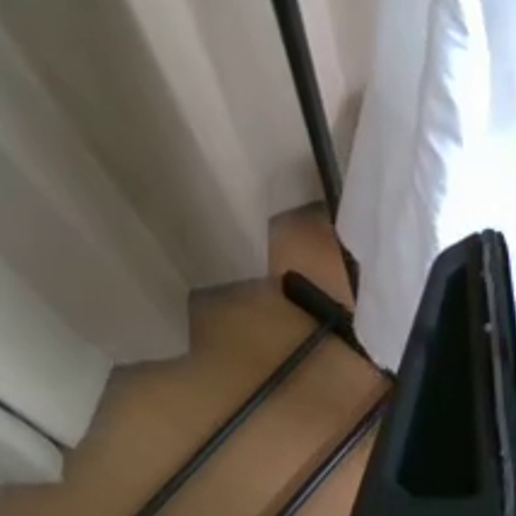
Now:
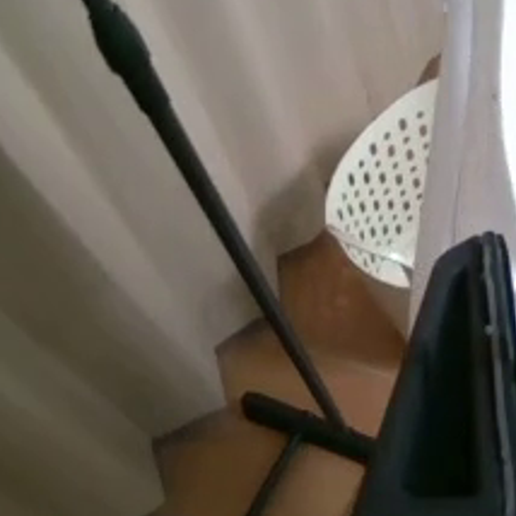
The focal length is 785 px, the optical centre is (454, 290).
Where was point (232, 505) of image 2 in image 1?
[250, 373]
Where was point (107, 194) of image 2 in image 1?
[207, 43]
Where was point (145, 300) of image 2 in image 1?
[218, 157]
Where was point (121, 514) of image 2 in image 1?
[146, 353]
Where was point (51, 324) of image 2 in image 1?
[124, 158]
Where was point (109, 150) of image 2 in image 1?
[219, 0]
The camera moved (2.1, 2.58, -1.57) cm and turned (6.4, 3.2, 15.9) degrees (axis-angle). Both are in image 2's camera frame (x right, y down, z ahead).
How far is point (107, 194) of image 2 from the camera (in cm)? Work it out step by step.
Match in image 1: (207, 43)
Lens distortion: small
Without the rotation = (207, 43) rotated by (-6.4, -3.2, -15.9) degrees = (118, 213)
Disparity in y = 213 - 194 = 19 px
Pixels from centre = 213 - 290 = -77 px
Depth = (focal length * move down - pixels from centre * move ahead) / disparity = (785 * 2.58 - (-77) * (-1.57)) / 19 = (2025.3 - 120.89) / 19 = 1904.41 / 19 = 100.2 cm
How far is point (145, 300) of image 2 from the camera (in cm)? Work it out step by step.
Match in image 1: (218, 157)
Lens distortion: small
Without the rotation = (218, 157) rotated by (-6.4, -3.2, -15.9) degrees = (156, 319)
Disparity in y = 319 - 300 = 19 px
Pixels from centre = 319 - 290 = 29 px
Depth = (focal length * move down - pixels from centre * move ahead) / disparity = (785 * 2.58 - 29 * (-1.57)) / 19 = (2025.3 - (-45.53)) / 19 = 2070.83 / 19 = 109.0 cm
